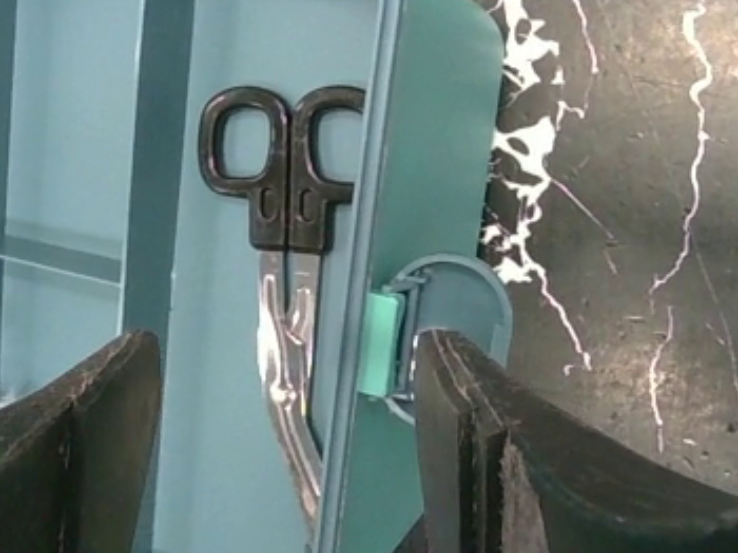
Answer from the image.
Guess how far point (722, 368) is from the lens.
Around 301 mm.
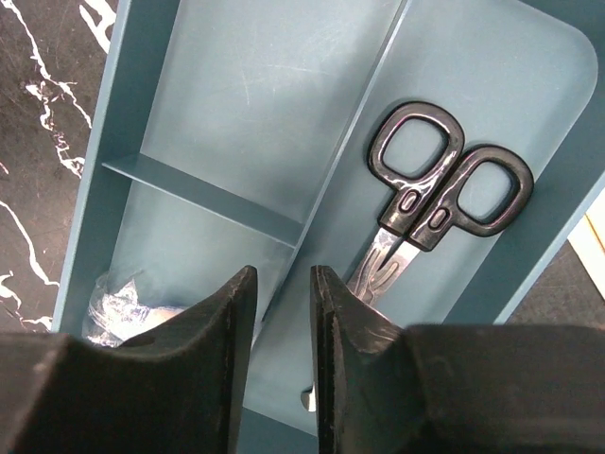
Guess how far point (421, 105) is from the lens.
Around 130 mm.
